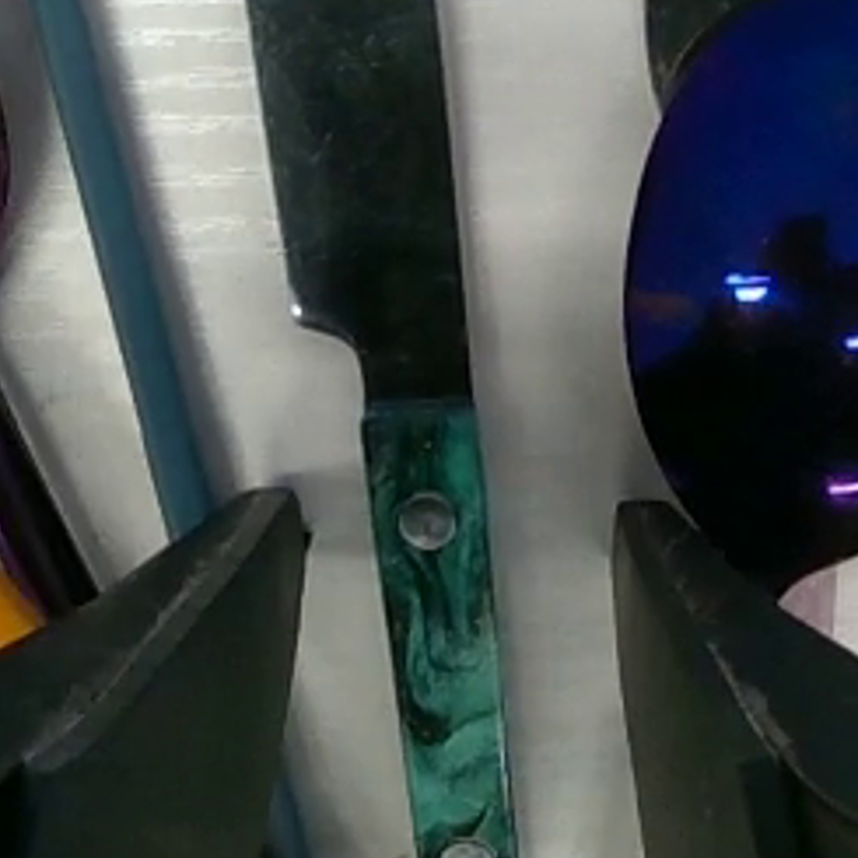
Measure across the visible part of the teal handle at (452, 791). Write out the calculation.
True span ≈ 1.1 cm
Opposite edges: (411, 796), (509, 786)
Span in pixels = √((509 - 411)² + (796 - 786)²) = 99 px
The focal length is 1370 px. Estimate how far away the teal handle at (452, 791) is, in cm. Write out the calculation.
Depth = focal length · true span / span in pixels = 1370 · 1.1 / 99 = 15.2 cm
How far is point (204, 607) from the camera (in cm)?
10.7
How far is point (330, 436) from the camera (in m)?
0.144
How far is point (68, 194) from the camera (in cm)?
13.3
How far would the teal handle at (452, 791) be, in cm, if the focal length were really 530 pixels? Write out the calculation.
Depth = focal length · true span / span in pixels = 530 · 1.1 / 99 = 5.9 cm
